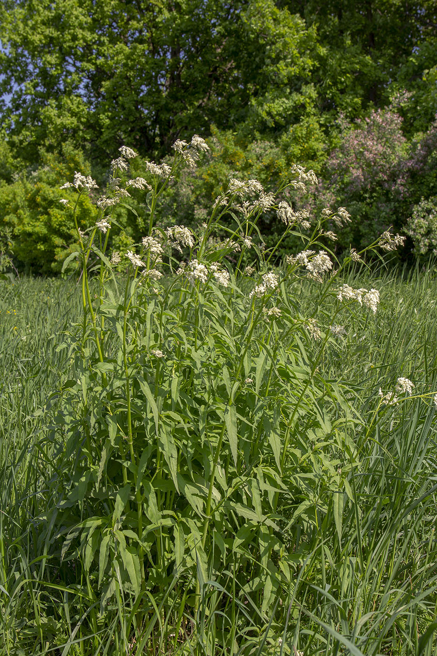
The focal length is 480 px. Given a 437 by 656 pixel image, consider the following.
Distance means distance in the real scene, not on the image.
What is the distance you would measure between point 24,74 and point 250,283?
1486 centimetres

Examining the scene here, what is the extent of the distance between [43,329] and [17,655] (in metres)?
2.56

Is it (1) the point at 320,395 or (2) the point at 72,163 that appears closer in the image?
(1) the point at 320,395

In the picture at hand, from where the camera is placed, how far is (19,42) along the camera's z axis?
1470 centimetres

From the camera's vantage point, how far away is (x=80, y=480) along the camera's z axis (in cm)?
166

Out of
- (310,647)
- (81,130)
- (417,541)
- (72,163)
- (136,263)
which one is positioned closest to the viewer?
(136,263)

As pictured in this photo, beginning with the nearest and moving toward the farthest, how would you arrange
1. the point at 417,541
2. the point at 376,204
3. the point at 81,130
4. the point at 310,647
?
the point at 310,647 < the point at 417,541 < the point at 376,204 < the point at 81,130

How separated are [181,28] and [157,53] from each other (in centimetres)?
156

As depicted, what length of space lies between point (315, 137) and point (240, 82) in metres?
4.60

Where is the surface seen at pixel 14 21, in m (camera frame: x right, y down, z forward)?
(-6.32, -9.49, 14.76)

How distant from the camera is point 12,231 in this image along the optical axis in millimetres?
13070

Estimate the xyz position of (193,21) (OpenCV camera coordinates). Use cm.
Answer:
(-73, -879, 1367)

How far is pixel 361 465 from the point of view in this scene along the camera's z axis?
2.08 m

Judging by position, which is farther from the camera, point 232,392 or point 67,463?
point 67,463

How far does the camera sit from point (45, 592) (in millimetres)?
1767

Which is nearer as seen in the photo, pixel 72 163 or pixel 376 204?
pixel 376 204

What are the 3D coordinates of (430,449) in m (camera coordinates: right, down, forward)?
(1.07, 0.61, 2.41)

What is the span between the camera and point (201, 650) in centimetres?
169

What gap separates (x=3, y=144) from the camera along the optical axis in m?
15.7

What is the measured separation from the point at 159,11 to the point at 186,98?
2.50m

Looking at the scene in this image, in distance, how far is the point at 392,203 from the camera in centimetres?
899

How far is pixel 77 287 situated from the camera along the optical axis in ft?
16.3

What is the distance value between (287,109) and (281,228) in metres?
3.24
